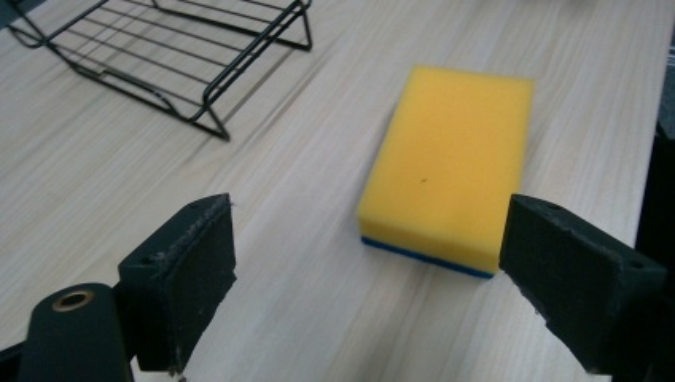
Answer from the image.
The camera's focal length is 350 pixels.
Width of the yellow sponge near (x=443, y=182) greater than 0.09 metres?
No.

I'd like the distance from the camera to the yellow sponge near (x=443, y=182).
Approx. 0.164 metres.

